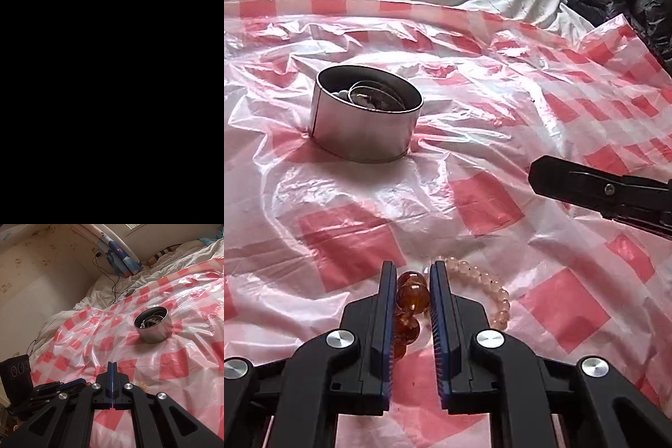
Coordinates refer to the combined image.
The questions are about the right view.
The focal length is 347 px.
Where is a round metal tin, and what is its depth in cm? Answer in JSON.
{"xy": [366, 119], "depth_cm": 26.7}
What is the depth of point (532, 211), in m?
0.28
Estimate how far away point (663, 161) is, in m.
0.44
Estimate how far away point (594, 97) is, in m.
0.52
